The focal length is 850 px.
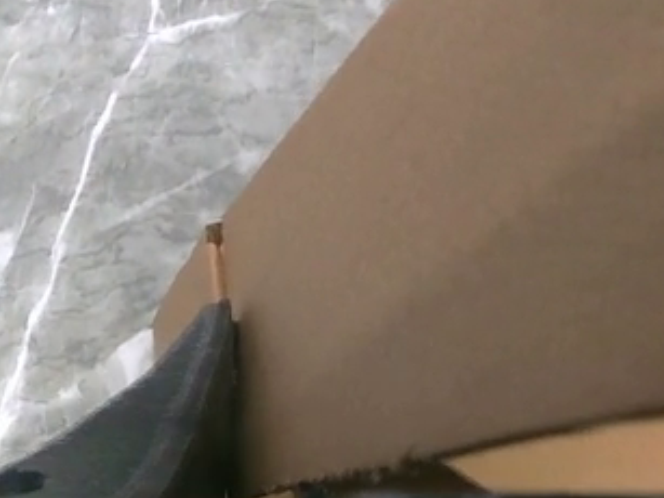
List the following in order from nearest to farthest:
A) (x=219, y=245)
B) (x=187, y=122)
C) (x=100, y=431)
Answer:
(x=100, y=431) → (x=219, y=245) → (x=187, y=122)

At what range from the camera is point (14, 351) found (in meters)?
0.21

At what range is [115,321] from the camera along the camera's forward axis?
0.714ft

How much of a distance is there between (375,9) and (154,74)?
0.08 metres

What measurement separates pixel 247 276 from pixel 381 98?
46 mm

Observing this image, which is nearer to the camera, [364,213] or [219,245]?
[364,213]

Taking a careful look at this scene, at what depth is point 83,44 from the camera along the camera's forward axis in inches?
9.20

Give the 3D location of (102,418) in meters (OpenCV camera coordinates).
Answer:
(-0.026, 0.019, 0.095)

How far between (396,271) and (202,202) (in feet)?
0.49

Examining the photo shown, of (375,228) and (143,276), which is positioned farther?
(143,276)

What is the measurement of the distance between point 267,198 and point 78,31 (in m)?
0.12

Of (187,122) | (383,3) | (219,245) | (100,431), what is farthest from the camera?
(383,3)

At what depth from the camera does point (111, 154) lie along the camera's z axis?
0.750ft

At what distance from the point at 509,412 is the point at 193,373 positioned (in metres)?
0.05

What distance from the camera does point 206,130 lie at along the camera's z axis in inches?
9.50

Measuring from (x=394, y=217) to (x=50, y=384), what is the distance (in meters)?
0.14

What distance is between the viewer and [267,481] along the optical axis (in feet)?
0.38

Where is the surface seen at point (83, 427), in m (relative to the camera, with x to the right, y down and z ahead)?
(-0.027, 0.019, 0.092)

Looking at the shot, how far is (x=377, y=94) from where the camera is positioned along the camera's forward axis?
0.11 meters

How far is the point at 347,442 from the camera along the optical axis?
0.09 metres

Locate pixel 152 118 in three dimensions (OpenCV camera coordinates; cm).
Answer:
(-5.1, -3.7, 23.6)

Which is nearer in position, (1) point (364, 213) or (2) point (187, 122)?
(1) point (364, 213)

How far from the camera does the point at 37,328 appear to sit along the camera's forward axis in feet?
0.69
